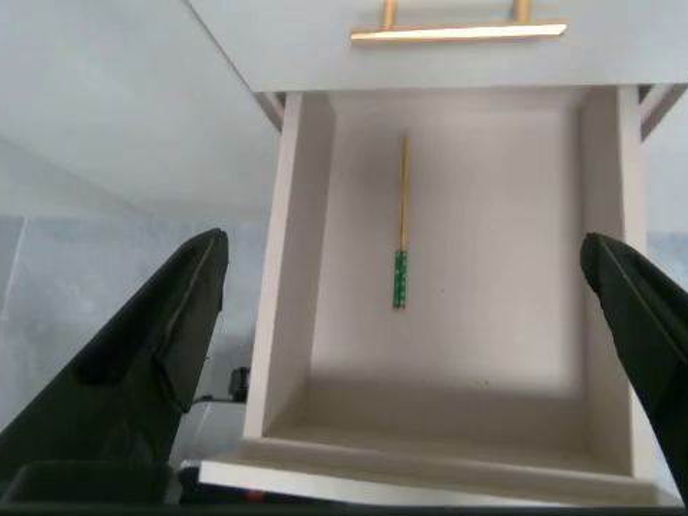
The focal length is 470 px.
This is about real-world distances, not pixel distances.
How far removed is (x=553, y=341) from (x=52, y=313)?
1.14 metres

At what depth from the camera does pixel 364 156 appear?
642 millimetres

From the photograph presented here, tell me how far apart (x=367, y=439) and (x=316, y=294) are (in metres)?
0.20

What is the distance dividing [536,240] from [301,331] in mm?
321

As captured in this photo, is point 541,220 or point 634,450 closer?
point 634,450

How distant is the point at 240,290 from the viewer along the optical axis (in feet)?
3.52

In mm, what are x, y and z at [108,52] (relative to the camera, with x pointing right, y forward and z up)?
(-208, 422, 182)

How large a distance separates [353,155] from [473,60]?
0.28 metres

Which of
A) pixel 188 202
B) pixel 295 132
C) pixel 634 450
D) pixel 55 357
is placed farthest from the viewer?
pixel 55 357

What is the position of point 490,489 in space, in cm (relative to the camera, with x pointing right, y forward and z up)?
(12.9, 39.7, -20.3)

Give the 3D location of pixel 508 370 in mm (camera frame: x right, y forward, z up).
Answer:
(206, 568, -141)

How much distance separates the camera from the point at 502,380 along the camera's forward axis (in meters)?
0.57

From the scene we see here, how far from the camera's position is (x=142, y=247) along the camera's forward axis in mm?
1154

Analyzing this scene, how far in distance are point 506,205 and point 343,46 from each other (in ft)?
1.06

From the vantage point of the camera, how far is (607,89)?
47.1 centimetres

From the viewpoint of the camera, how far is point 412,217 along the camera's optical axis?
62.9 cm

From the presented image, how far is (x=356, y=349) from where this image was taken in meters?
0.62

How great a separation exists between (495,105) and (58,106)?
1.690ft

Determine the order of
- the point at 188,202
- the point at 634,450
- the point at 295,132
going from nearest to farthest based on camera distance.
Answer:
the point at 634,450, the point at 295,132, the point at 188,202

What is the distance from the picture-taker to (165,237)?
114.9cm

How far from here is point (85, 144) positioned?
24.52 inches

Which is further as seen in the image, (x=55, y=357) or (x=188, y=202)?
(x=55, y=357)

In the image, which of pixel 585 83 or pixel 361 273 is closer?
pixel 585 83
